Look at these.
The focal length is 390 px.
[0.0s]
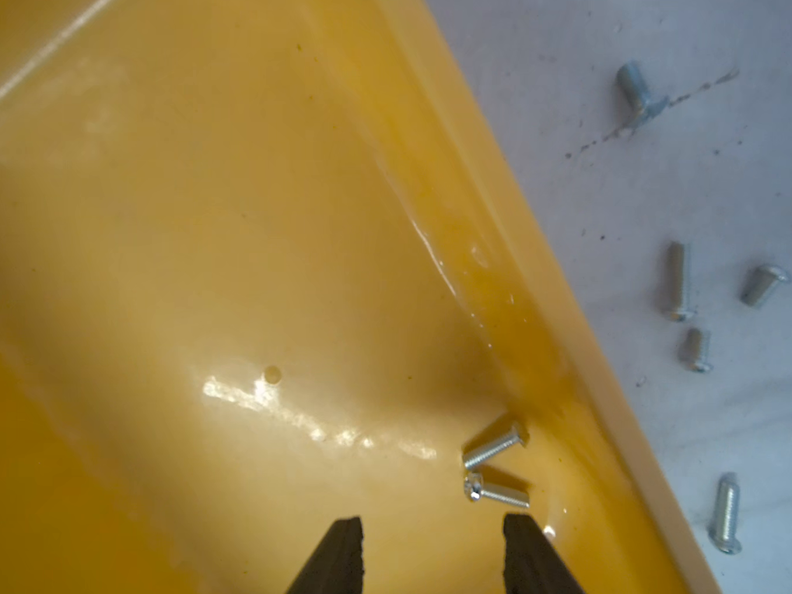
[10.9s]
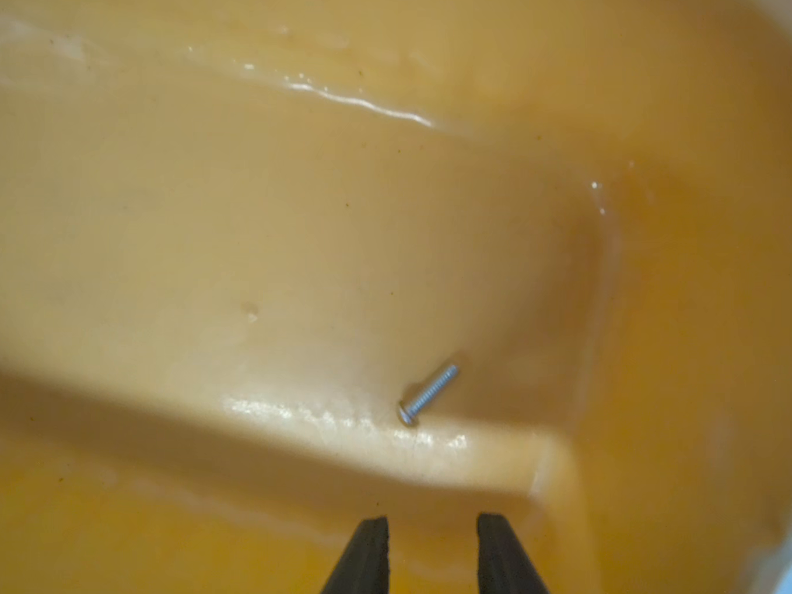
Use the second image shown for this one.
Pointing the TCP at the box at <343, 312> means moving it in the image up.
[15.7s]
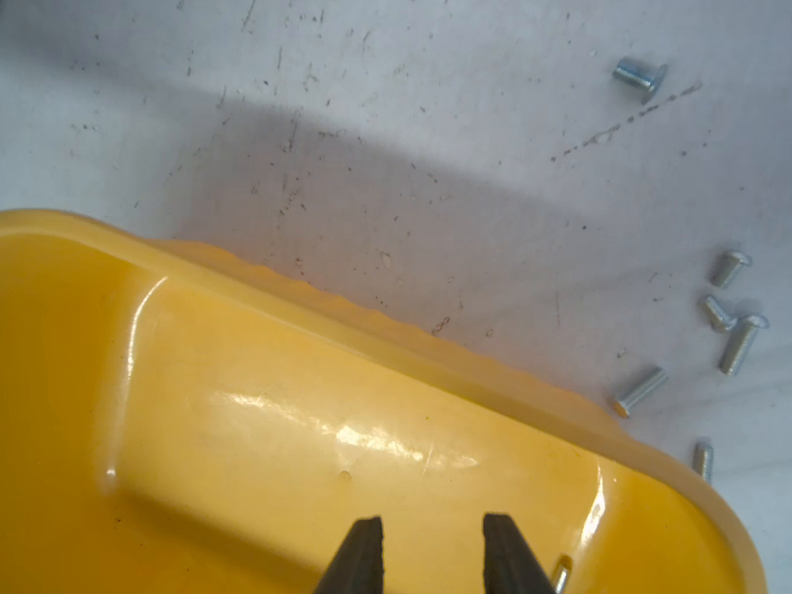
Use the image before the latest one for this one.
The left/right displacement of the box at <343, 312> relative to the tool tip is 2.8 cm to the left.
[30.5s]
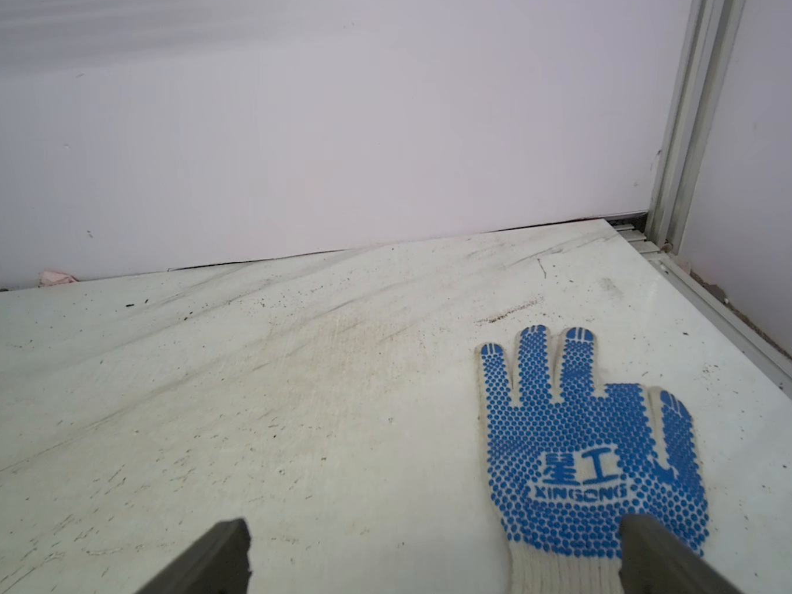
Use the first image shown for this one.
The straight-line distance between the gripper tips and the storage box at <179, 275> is 10.6 cm.
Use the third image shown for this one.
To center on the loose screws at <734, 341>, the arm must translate right.
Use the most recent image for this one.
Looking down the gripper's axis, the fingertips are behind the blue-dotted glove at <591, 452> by 10.3 cm.
